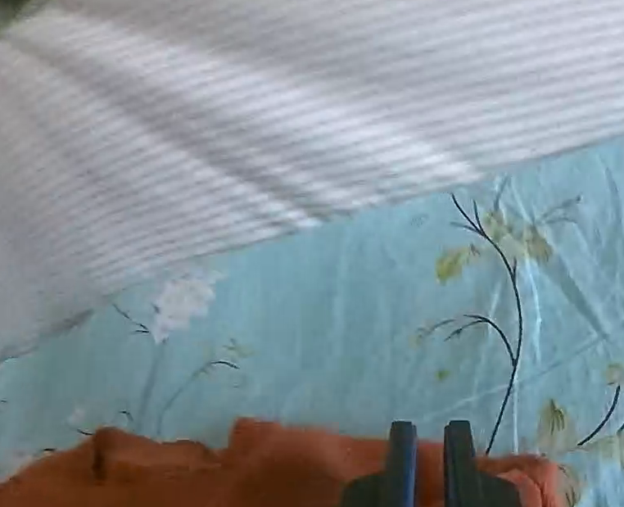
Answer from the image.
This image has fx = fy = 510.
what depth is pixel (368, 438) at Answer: Roughly 20.9 centimetres
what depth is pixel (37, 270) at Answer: Roughly 45.2 centimetres
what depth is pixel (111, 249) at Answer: Roughly 42.4 centimetres
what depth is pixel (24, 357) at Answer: Roughly 50.5 centimetres
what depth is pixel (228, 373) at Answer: Roughly 32.2 centimetres
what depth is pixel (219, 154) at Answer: Roughly 36.4 centimetres
